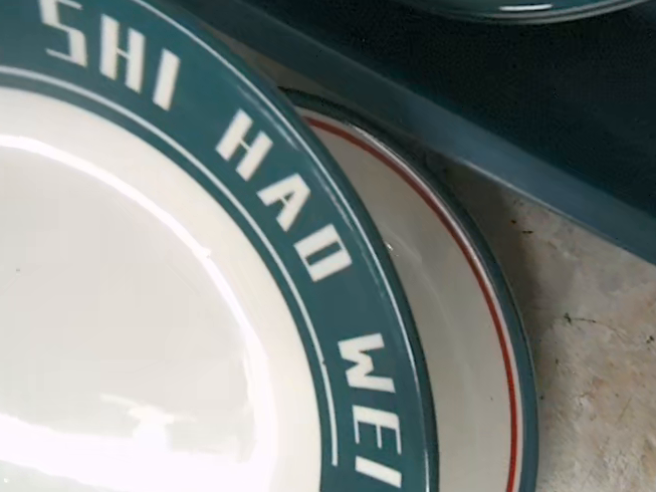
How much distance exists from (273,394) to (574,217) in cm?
7.3

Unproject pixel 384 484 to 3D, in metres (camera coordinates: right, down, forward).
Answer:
(0.012, 0.047, 0.137)

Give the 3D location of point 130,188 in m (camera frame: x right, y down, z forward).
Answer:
(-0.041, -0.011, 0.148)

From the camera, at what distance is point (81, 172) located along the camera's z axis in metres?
0.150

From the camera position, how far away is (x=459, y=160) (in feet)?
0.468

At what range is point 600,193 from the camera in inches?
5.13

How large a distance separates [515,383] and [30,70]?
13.7cm

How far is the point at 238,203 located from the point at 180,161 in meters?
0.014

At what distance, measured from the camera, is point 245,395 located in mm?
152

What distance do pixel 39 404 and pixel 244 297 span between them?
58 mm

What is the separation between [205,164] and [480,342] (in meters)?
0.102

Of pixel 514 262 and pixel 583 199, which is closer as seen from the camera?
pixel 583 199

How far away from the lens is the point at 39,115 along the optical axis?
0.484ft

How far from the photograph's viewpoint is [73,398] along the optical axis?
6.32 inches

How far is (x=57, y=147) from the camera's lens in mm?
149

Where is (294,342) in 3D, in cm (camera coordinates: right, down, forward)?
(-0.6, 2.0, 14.4)

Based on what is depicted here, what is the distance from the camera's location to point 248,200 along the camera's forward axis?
138 mm

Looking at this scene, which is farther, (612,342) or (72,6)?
(612,342)

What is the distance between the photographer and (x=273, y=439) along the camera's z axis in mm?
151
